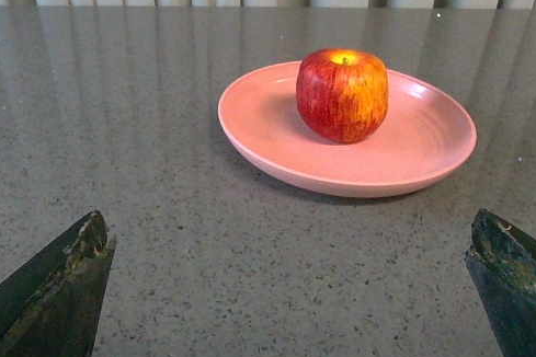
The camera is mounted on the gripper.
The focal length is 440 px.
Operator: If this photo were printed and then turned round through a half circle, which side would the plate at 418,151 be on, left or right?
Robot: left
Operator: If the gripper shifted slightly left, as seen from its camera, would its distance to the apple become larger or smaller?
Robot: larger
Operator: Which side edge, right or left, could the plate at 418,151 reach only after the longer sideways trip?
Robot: left
